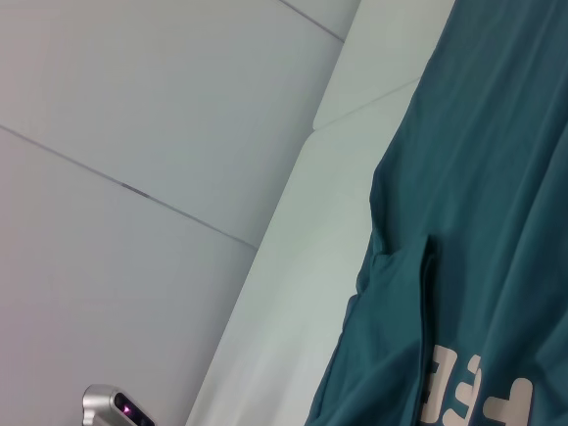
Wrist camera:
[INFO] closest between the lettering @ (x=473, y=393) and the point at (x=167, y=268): lettering @ (x=473, y=393)
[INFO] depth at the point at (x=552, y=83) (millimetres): 447
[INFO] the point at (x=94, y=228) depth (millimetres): 912
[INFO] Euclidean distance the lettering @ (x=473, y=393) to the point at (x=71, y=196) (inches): 27.8
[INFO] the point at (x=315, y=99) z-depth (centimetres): 102.9
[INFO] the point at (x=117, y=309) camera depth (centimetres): 92.1
